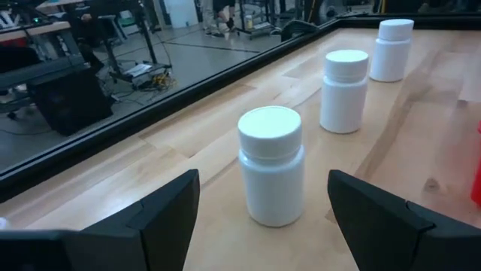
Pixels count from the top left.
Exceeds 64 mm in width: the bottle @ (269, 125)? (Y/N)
N

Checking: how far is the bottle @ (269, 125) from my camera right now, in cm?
The depth is 13.3 cm.

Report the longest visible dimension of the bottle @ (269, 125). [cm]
It's about 7.7 cm long.

